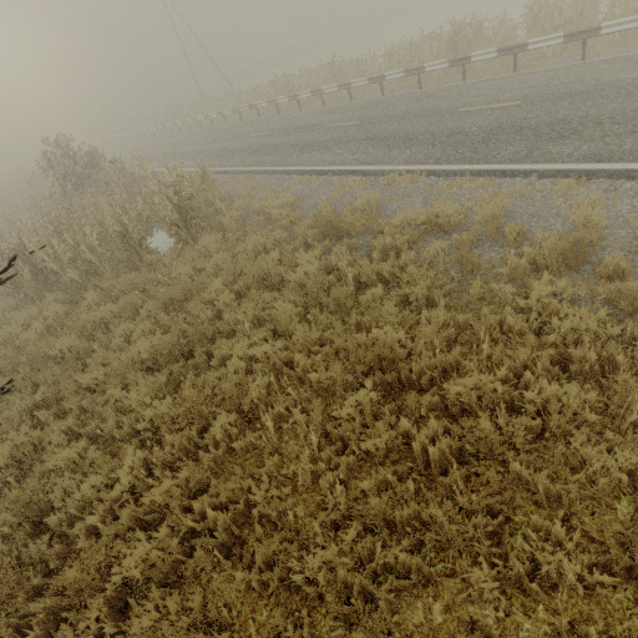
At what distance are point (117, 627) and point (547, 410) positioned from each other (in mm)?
4839

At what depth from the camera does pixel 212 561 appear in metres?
4.10

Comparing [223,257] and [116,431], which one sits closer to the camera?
[116,431]

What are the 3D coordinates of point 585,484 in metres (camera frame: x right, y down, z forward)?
(2.40, 1.50, 3.77)

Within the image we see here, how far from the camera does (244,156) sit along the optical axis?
17.1m

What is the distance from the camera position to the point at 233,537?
418 centimetres

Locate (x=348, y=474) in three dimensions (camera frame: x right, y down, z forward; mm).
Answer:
(315, 1733, 4479)

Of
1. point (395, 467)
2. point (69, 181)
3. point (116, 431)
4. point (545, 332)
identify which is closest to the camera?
point (395, 467)

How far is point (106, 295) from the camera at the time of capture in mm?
9581

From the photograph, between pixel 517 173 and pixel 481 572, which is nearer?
pixel 481 572

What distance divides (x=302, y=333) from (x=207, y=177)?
8.71m

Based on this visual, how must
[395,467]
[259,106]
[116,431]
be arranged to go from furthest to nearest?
[259,106] → [116,431] → [395,467]

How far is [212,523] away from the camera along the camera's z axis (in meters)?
4.25

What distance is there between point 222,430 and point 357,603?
2.58 m

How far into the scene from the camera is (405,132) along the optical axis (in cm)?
1227

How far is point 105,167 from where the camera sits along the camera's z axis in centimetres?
1822

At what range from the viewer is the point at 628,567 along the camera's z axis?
3.08m

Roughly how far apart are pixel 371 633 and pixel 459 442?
6.00 ft

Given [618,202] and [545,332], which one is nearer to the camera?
[545,332]

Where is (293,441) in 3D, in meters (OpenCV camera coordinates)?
(-0.32, 1.49, 4.82)

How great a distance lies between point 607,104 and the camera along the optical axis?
9169mm
